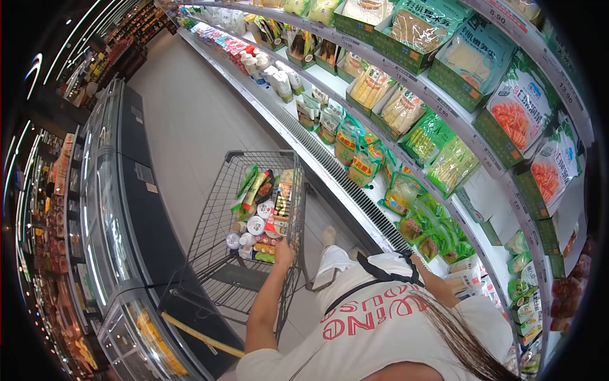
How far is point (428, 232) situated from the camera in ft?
2.507

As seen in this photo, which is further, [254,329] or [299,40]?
[299,40]

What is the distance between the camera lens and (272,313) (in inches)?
17.17

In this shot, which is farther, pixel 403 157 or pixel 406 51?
pixel 403 157

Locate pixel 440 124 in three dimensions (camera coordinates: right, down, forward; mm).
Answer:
(474, -233, 526)

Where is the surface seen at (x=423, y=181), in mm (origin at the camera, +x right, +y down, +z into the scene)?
(431, -37, 607)

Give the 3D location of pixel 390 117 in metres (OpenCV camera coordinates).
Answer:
(0.319, -0.273, 0.630)

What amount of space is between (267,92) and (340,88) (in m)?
0.680

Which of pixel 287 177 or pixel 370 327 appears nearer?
pixel 370 327

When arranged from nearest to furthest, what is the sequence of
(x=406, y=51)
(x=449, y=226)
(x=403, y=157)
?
(x=406, y=51) < (x=403, y=157) < (x=449, y=226)

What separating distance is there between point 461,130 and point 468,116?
39 millimetres

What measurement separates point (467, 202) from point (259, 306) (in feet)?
2.351

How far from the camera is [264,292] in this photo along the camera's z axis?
1.579 feet

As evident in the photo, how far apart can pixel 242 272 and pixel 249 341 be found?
536 mm

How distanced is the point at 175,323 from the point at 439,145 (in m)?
1.157

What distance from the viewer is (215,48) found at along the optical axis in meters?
1.472

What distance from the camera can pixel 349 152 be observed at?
936mm

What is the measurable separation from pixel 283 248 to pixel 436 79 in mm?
656

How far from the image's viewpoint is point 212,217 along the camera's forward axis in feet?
2.818

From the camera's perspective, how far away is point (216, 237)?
3.005 ft

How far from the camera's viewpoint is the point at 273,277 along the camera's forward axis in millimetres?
543

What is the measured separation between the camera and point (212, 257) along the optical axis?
89.3 centimetres

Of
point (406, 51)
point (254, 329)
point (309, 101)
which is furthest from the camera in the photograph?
point (309, 101)
